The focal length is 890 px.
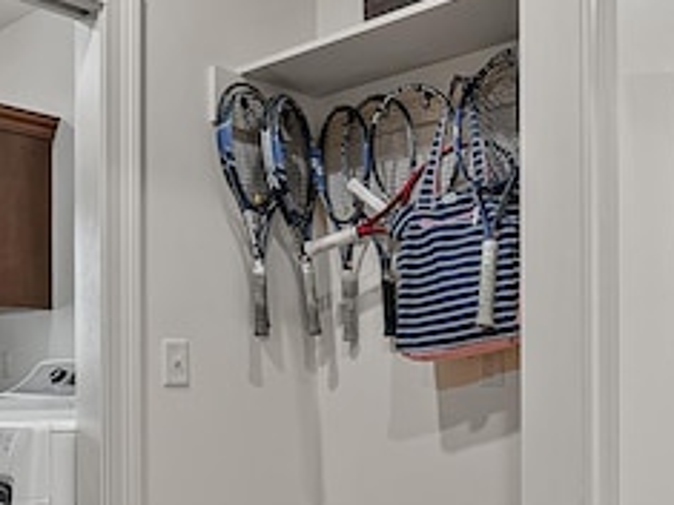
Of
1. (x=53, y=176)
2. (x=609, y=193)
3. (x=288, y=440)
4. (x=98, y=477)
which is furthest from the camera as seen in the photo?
(x=53, y=176)

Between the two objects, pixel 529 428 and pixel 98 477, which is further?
pixel 98 477

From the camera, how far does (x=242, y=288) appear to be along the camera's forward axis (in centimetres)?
244

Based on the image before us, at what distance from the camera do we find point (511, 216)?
6.68 ft

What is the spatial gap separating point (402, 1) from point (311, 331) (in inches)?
36.9

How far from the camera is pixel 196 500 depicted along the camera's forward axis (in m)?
2.27

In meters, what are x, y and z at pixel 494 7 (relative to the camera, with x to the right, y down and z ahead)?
(0.36, -0.54, 2.04)

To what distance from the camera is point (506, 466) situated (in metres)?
2.21

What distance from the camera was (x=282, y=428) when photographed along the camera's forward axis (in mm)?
2514

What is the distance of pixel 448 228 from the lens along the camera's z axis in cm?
216

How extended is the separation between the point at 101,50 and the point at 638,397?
4.83 ft

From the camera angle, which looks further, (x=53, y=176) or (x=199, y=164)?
(x=53, y=176)

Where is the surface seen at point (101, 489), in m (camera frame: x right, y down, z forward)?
(-0.54, 0.56, 2.11)

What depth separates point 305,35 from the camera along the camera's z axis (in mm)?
2741

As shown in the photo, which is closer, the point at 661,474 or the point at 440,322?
the point at 661,474

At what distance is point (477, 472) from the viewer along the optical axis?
227cm

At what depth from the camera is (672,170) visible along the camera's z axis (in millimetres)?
1780

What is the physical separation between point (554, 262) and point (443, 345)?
672mm

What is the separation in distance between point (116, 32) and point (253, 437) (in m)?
1.06

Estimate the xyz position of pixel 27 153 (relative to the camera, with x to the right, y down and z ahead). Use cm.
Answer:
(-121, -37, 385)

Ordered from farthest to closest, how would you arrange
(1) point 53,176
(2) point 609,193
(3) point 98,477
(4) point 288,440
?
(1) point 53,176, (4) point 288,440, (3) point 98,477, (2) point 609,193

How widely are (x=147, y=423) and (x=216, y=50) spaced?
3.26ft

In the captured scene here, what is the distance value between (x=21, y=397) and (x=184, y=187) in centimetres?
154
